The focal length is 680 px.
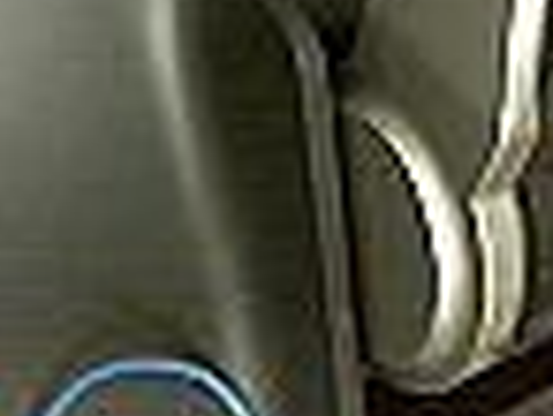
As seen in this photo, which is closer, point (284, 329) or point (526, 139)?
point (526, 139)

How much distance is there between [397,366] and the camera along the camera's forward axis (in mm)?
241

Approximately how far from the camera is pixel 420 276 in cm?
21.5

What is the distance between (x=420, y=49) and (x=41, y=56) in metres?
0.121

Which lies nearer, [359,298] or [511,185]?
[511,185]

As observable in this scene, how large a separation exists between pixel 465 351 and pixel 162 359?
0.356 ft

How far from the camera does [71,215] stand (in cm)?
23.8

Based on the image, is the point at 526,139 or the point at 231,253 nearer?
the point at 526,139

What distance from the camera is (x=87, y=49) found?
241mm

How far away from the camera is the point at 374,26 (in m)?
0.223

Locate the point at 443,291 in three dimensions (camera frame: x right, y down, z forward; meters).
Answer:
(0.052, 0.026, 0.207)

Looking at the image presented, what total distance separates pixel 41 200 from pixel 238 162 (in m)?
0.066

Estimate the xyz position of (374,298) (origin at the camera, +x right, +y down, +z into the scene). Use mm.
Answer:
(35, 32, 240)

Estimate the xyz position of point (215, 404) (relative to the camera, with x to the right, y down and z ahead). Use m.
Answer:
(-0.022, 0.075, 0.259)

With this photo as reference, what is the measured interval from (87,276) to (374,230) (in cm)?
9.9

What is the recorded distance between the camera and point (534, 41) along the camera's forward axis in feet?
0.591

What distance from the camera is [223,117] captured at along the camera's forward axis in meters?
0.251

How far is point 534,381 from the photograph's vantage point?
0.315 meters

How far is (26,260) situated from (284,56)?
4.19 inches

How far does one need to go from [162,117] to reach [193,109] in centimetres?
1.1

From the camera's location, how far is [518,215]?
20.3cm
